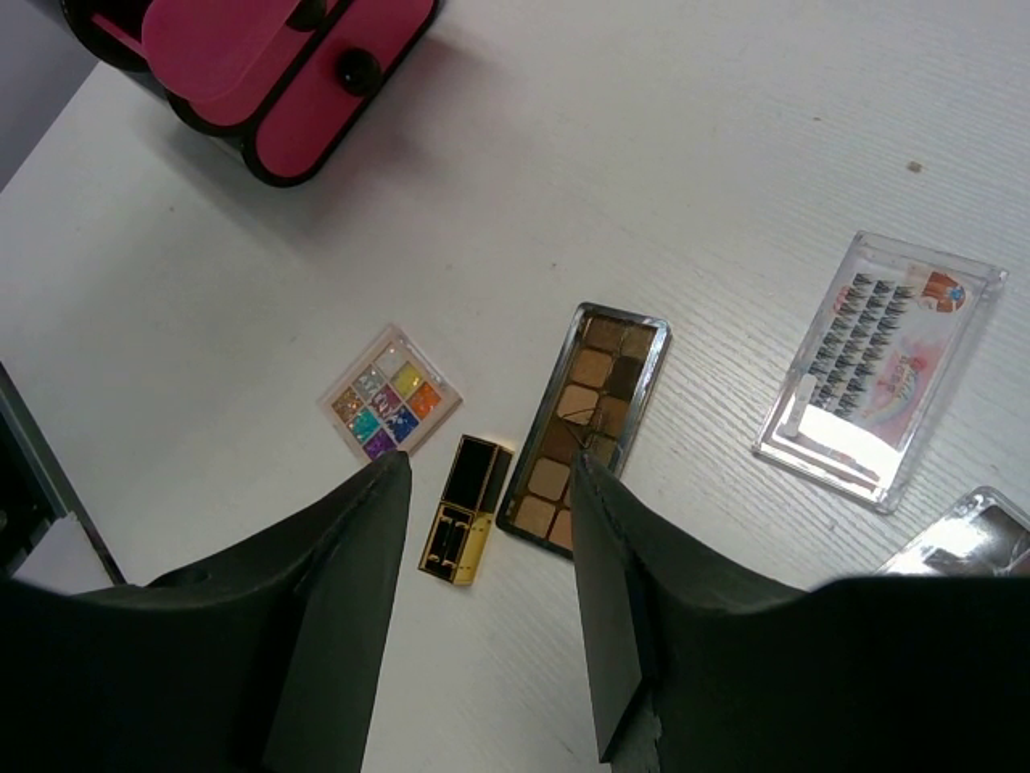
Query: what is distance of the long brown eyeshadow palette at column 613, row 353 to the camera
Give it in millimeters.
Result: The camera is 334 mm from the long brown eyeshadow palette at column 613, row 353.
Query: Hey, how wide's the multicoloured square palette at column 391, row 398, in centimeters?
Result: 7.0 cm or so.
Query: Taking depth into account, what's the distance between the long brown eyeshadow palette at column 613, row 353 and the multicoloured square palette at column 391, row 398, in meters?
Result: Best guess: 0.138 m.
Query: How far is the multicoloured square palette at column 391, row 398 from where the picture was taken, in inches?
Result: Roughly 15.0 in.
